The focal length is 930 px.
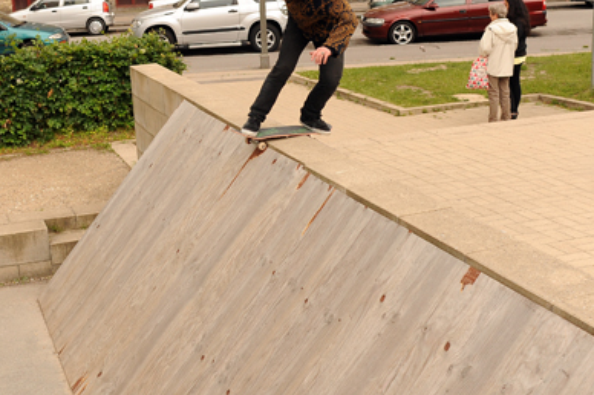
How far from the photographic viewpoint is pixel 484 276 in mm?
3756

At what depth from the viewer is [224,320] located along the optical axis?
5196 millimetres

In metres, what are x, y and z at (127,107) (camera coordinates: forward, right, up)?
(12.37, -2.27, 1.20)

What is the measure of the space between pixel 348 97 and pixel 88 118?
3.50 m

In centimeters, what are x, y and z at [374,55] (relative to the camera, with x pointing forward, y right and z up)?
(1908, 159, 292)

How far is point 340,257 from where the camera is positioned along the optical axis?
458cm

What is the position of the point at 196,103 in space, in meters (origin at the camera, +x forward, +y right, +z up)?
(7.94, -0.86, 0.81)

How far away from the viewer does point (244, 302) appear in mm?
5114

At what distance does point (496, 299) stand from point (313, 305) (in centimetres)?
116

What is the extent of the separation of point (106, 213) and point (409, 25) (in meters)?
14.6

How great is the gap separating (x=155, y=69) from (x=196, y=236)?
5.00 metres

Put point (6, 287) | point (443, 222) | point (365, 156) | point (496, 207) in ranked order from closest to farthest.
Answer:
point (443, 222), point (496, 207), point (365, 156), point (6, 287)

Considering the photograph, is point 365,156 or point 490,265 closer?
point 490,265

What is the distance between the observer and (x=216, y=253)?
575 cm

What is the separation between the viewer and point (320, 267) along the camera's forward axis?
4666 mm

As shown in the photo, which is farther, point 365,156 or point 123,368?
point 365,156

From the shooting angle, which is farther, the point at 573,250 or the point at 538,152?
the point at 538,152

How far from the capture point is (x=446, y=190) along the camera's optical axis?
19.5ft

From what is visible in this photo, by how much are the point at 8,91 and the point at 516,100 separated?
6.18m

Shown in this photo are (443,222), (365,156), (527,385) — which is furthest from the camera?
(365,156)

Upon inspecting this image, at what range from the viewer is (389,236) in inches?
173

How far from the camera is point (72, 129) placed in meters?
12.1

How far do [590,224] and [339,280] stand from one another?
1587 millimetres
